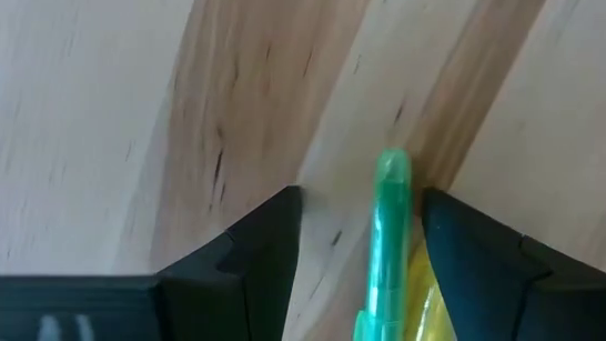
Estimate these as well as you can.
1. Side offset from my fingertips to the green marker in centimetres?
0.4 cm right.
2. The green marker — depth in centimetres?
11.0 cm.
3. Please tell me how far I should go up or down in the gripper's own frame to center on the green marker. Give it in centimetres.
3.3 cm down.
